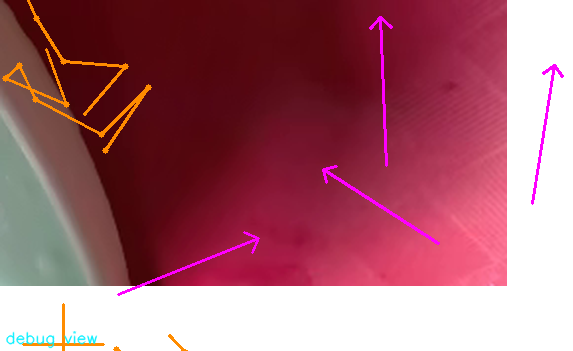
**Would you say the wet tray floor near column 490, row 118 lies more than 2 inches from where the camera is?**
yes

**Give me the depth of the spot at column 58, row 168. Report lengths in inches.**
3.1

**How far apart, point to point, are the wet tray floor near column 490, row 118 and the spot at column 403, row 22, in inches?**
0.6

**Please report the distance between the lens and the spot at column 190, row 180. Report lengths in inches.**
3.3

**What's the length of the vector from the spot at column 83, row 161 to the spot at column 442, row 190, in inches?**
1.7

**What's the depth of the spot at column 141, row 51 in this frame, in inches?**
2.9

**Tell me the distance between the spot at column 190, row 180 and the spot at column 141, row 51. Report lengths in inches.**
0.7

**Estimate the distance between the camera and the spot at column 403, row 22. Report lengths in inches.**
2.7

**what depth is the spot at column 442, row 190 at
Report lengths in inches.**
3.1

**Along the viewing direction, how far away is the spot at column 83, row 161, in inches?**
3.3

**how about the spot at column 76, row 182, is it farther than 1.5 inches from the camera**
yes

